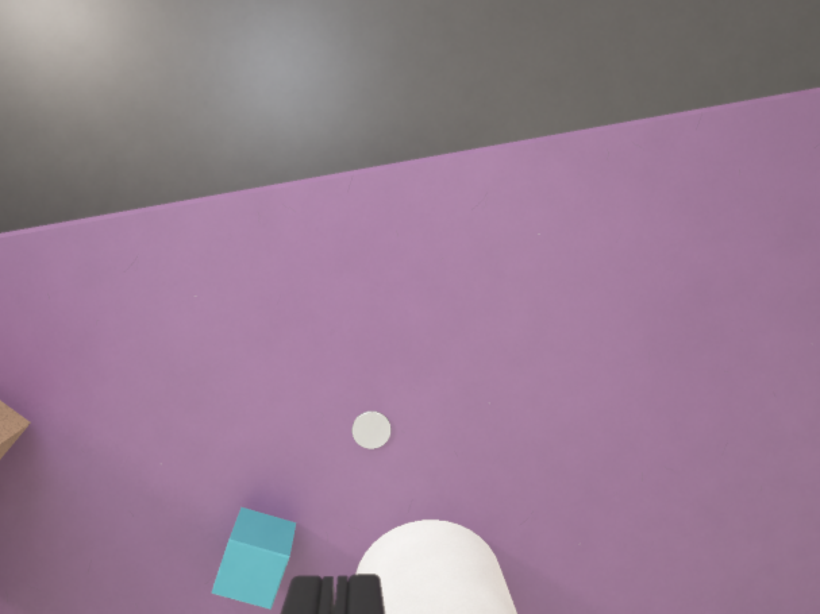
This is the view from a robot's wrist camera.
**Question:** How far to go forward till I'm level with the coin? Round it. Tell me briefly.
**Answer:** 0.14 m more.

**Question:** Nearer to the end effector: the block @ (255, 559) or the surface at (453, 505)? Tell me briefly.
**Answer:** Closest is the block @ (255, 559).

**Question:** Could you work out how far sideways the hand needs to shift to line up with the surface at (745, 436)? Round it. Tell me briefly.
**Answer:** Estimate: 0.19 m to the right.

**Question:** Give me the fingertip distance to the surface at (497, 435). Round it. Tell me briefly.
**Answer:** Around 0.16 m, I'd say.

